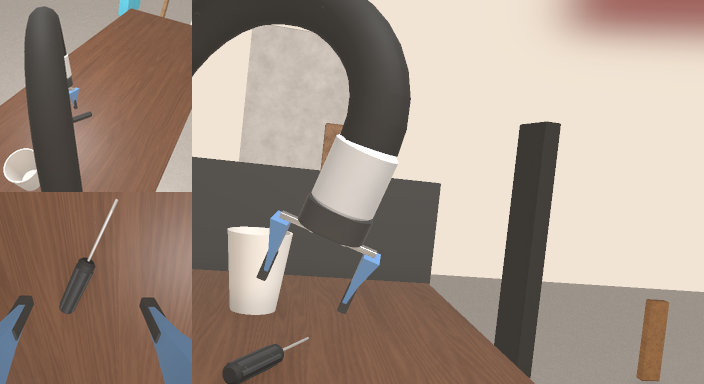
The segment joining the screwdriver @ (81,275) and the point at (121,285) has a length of 5.0 centimeters.
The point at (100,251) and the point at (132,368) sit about 18.0 centimeters from each other.
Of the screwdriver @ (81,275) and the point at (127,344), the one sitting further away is the point at (127,344).
